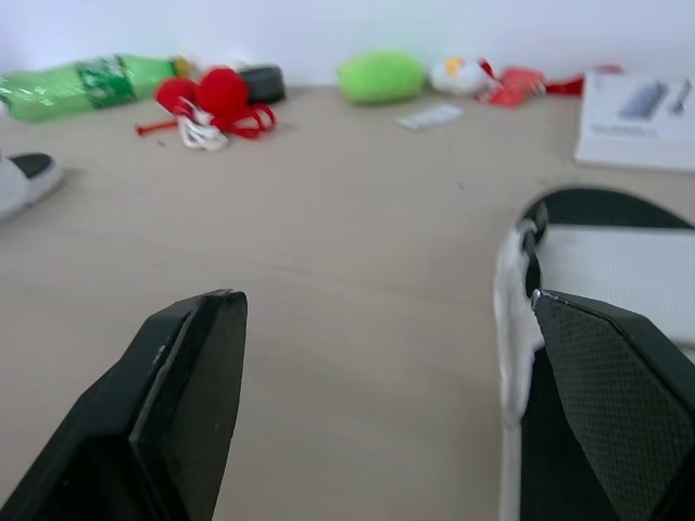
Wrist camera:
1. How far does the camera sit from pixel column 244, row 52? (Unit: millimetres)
Close to 576mm.
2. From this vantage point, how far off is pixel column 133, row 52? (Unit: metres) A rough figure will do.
Its depth is about 0.65m.
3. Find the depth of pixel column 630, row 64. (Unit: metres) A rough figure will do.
Looks like 0.41m.
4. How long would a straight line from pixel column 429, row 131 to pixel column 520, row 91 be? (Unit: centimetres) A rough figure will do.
12cm
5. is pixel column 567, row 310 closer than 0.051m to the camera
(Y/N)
N
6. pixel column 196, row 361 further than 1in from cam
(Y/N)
Y
